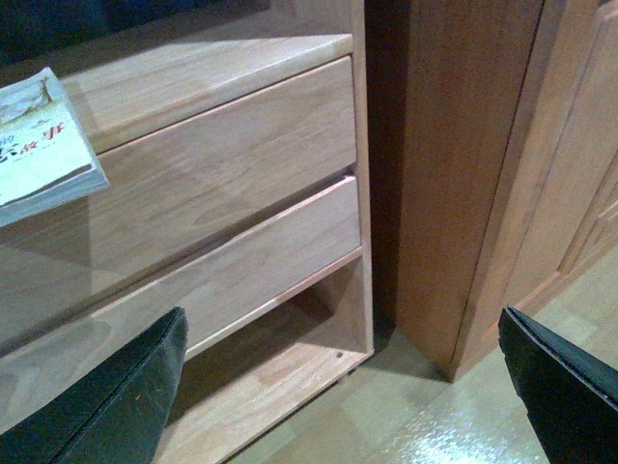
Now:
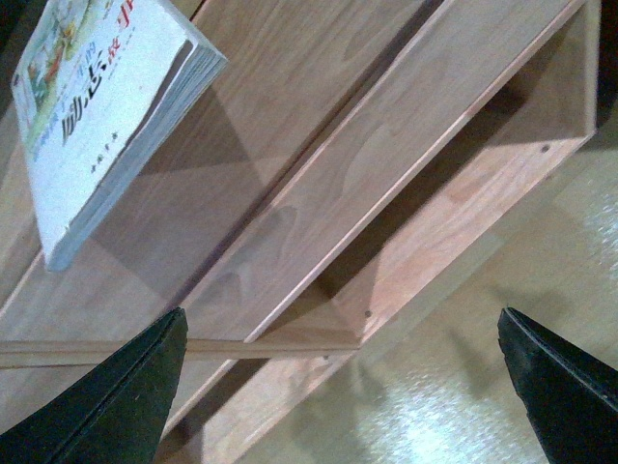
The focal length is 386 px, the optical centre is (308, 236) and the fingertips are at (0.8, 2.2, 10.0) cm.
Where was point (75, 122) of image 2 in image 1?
out of view
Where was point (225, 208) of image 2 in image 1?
[44, 300]
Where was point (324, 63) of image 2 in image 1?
[179, 220]
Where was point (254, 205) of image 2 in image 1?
[74, 309]
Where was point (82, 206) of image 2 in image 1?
out of view
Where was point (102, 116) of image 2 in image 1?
out of view
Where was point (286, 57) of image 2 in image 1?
[152, 205]
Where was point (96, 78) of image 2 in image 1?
[2, 157]
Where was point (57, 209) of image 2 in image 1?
out of view
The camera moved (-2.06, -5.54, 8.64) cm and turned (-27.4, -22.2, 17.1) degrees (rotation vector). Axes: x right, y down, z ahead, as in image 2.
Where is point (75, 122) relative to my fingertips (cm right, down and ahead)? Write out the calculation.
In image 1: out of view, so can't triangulate
Depth by eye ≈ 21.6 cm
Right of the camera ≈ -13.2 cm
Down from the camera ≈ -6.4 cm
Offset = (right, down, depth) − fingertips = (-13.2, -6.4, 21.6) − (0.8, 2.2, 10.0) = (-14.0, -8.6, 11.6) cm
Between the fingers? no
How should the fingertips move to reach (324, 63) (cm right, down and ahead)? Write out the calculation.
In image 1: (179, 220)
Lens distortion: small
Corrected for the turn = (179, 220) rotated by (27.4, 22.2, -17.1) degrees = (299, 44)
Parallax in x = 299 − 324 = -25 px
Pixels from centre = 299 − 308 = -9 px
Depth = (focal length × move right − pixels from centre × move ahead) ÷ parallax = (386 × (-2.06) − (-9) × 8.64) ÷ (-25) = (-795.16 − (-77.76)) ÷ (-25) = -717.4 ÷ (-25) = 28.7 cm
Right of the camera = (x − centre x) × depth ÷ focal length = (324 − 308) × 28.7 ÷ 386 = 1.2 cm
Down from the camera = (y − centre y) × depth ÷ focal length = (63 − 236) × 28.7 ÷ 386 = -12.9 cm
Offset = (right, down, depth) − fingertips = (1.2, -12.9, 28.7) − (0.8, 2.2, 10.0) = (0.4, -15.1, 18.7) cm
Between the fingers? no
